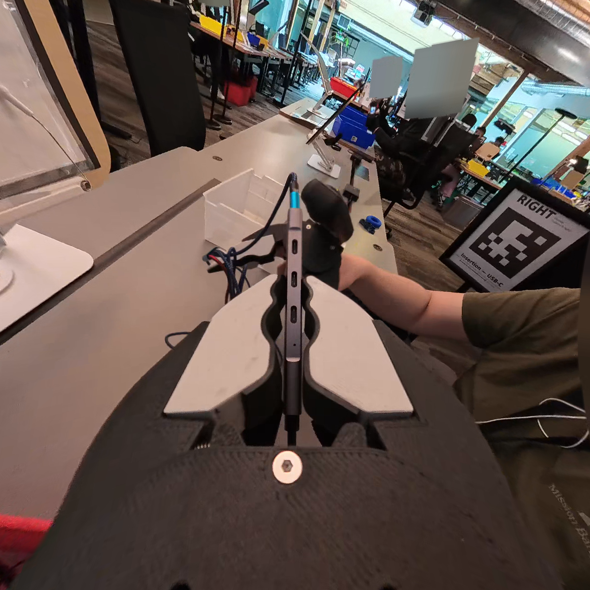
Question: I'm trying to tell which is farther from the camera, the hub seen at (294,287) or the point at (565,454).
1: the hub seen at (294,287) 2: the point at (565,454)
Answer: 2

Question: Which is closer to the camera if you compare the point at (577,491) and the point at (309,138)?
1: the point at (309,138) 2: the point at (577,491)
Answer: 2

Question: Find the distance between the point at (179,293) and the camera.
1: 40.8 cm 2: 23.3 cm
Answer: 1

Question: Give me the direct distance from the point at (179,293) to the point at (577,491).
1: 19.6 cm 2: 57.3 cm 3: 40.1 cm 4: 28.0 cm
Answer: 2

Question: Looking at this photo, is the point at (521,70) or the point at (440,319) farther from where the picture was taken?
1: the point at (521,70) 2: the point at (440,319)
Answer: 1

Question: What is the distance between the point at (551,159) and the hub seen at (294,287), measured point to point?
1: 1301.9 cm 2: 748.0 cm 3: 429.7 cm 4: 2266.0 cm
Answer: 2

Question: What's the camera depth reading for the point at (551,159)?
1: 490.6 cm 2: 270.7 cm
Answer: 1

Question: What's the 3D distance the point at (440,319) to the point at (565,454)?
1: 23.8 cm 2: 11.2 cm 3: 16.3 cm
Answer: 1

